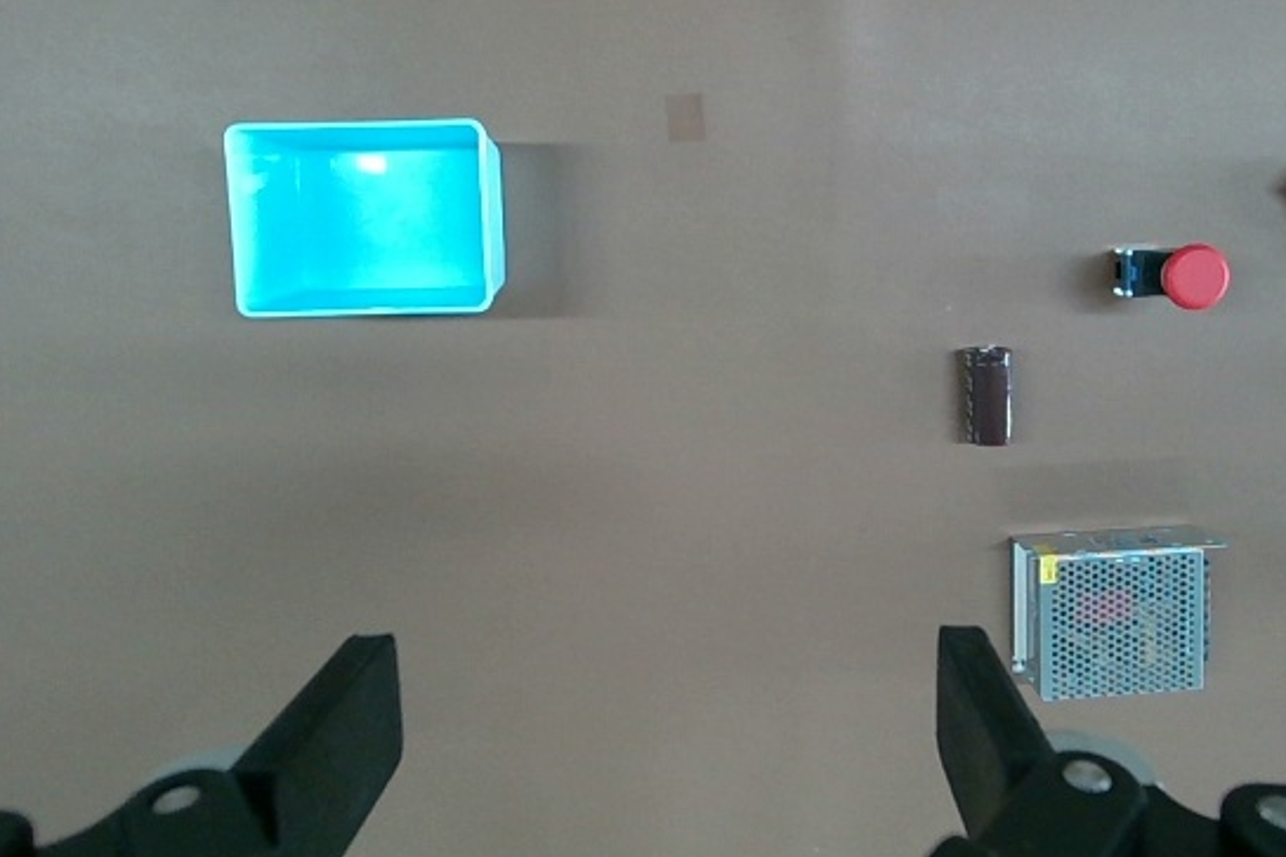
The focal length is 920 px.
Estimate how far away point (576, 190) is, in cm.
58.6
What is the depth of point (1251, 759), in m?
0.651
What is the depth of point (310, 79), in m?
0.571
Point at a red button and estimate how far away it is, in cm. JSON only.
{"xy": [1192, 275], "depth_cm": 53.5}
